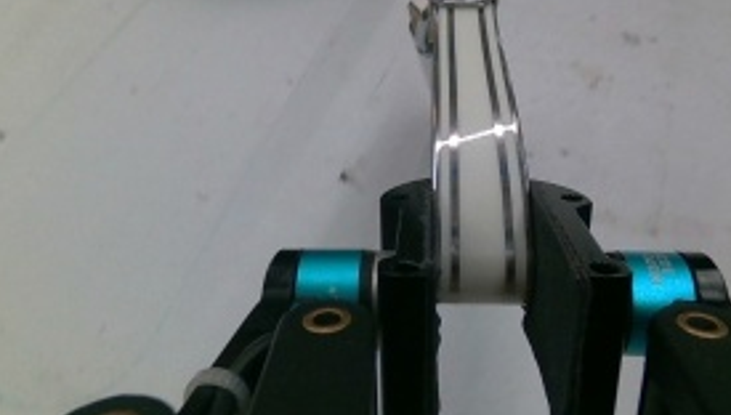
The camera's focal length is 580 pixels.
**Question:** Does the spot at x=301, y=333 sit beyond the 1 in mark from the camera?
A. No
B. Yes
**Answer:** B.

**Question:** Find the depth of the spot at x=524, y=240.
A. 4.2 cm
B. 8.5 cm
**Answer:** B.

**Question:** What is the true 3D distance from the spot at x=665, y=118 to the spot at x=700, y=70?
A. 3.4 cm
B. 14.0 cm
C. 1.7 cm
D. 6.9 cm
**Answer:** A.

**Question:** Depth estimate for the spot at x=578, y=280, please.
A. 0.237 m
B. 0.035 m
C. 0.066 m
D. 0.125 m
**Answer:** C.

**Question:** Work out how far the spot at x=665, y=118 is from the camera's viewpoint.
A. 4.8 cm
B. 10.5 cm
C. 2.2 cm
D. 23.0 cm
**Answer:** D.

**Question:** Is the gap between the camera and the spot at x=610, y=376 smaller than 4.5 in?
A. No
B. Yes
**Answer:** B.

